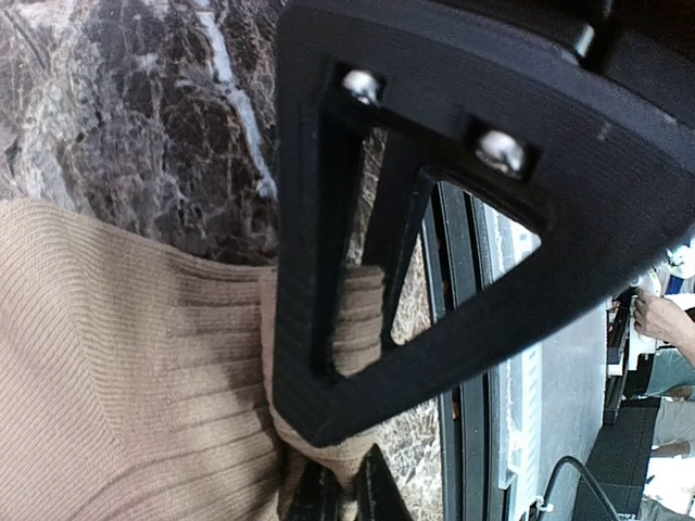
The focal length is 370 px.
Operator: Is pixel x=416, y=191 less than 6 centimetres out from the lens? Write 1 for yes and 0 for no.
Robot: 0
Operator: how far between pixel x=237, y=245 and pixel x=285, y=261
Tell me briefly.
Robot: About 3.2 centimetres.
Operator: Could you check if pixel x=285, y=261 is closer to the camera than 3.4 centimetres? Write 1 for yes and 0 for no.
Robot: 0
Operator: Tell me how far it is between pixel x=143, y=107 and pixel x=192, y=426. Tell me briefly.
Robot: Just about 7.5 centimetres.
Operator: What distance is pixel x=143, y=107 from the camera at? Tell me briefly.
Robot: Pixel x=143, y=107 sits about 7.4 centimetres away.
Operator: Compute the depth of pixel x=115, y=499 in camera coordinates. Tell me briefly.
Robot: It's roughly 6.0 centimetres from the lens.
Operator: Can you measure pixel x=115, y=499 to pixel x=181, y=428? Tell me briefly.
Robot: Estimated: 2.4 centimetres.
Operator: What's the distance from my viewpoint to pixel x=181, y=428? Tell me briefly.
Robot: I'd say 7.4 centimetres.
